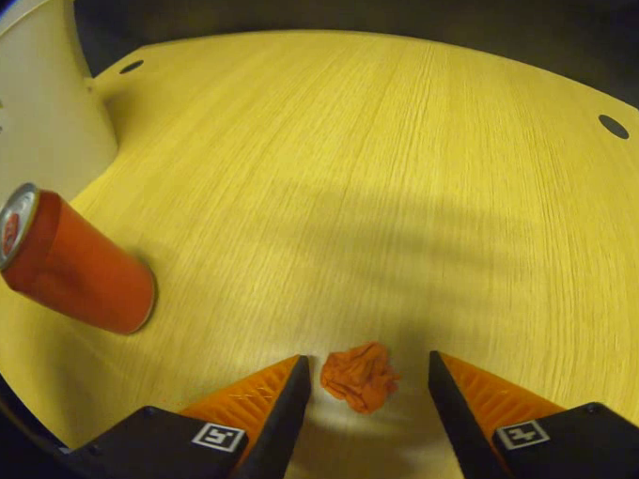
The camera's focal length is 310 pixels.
How much farther from the viewer is the spot at 342,247 than the spot at 450,349 in m?
0.041 metres

What is the depth value of the spot at 565,207 in m?
0.186 metres

For this image, is the camera closer to the spot at 319,202 or not, when compared with the spot at 549,340? Return a boolean.
false

camera to the spot at 405,311 distance pls
In m, please.
0.164 metres

